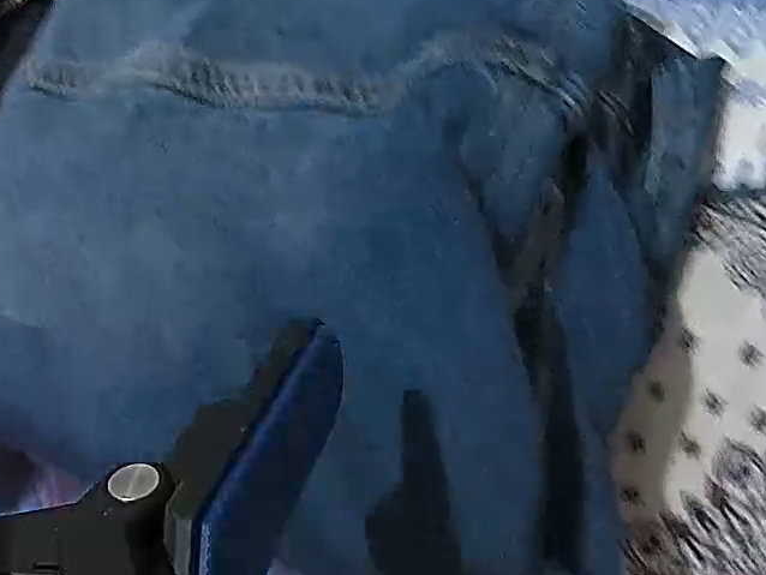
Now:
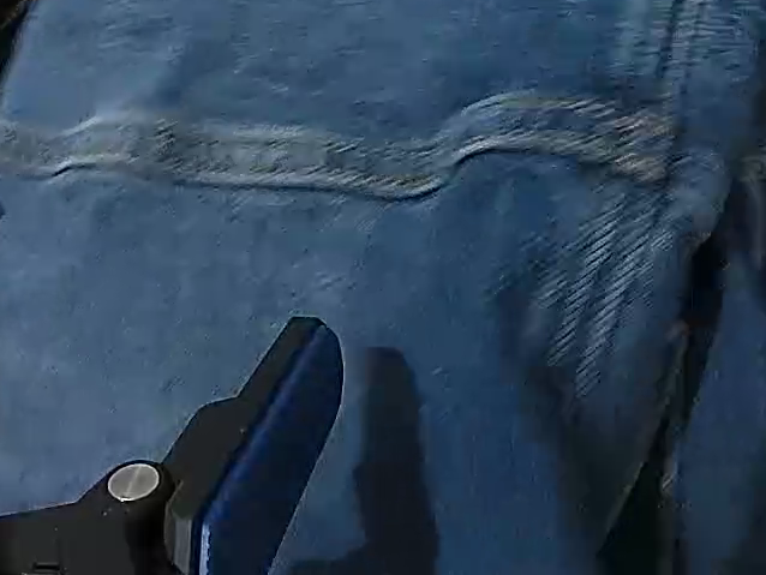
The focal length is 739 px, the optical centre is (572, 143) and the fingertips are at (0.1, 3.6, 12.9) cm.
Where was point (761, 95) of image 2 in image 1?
[617, 54]
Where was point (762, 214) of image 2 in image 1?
[617, 135]
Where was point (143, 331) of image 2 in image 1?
[163, 198]
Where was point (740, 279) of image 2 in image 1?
[600, 170]
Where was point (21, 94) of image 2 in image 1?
[60, 38]
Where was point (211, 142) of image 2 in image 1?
[223, 72]
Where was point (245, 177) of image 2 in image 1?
[249, 95]
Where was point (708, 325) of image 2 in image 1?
[577, 193]
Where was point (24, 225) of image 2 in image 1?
[58, 131]
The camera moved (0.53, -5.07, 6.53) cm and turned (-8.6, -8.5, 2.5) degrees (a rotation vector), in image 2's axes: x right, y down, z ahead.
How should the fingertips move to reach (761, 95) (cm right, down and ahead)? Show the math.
In image 1: (617, 54)
Lens distortion: small
Without the rotation = (617, 54) rotated by (8.6, 8.5, -2.5) degrees = (726, -69)
Parallax in y = -69 − 95 = -164 px
Pixels from centre = -69 − 143 = -212 px
Depth = (focal length × move down − pixels from centre × move ahead) / parallax = (739 × (-5.07) − (-212) × 6.53) / (-164) = (-3746.73 − (-1384.36)) / (-164) = -2362.37 / (-164) = 14.4 cm
Right of the camera = (x − centre x) × depth / focal length = (761 − 572) × 14.4 / 739 = 3.7 cm
Down from the camera = (y − centre y) × depth / focal length = (95 − 143) × 14.4 / 739 = -0.9 cm
From the fingertips = (right, down, depth) − fingertips = (3.7, -0.9, 14.4) − (0.1, 3.6, 12.9) = (3.6, -4.5, 1.5) cm
Between the fingers? no
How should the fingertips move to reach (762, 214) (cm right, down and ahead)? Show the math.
In image 1: (617, 135)
Lens distortion: small
Without the rotation = (617, 135) rotated by (8.6, 8.5, -2.5) degrees = (728, 17)
Parallax in y = 17 − 214 = -197 px
Pixels from centre = 17 − 143 = -126 px
Depth = (focal length × move down − pixels from centre × move ahead) / parallax = (739 × (-5.07) − (-126) × 6.53) / (-197) = (-3746.73 − (-822.78)) / (-197) = -2923.95 / (-197) = 14.8 cm
Right of the camera = (x − centre x) × depth / focal length = (762 − 572) × 14.8 / 739 = 3.8 cm
Down from the camera = (y − centre y) × depth / focal length = (214 − 143) × 14.8 / 739 = 1.4 cm
From the fingertips = (right, down, depth) − fingertips = (3.8, 1.4, 14.8) − (0.1, 3.6, 12.9) = (3.7, -2.2, 1.9) cm
Between the fingers? no
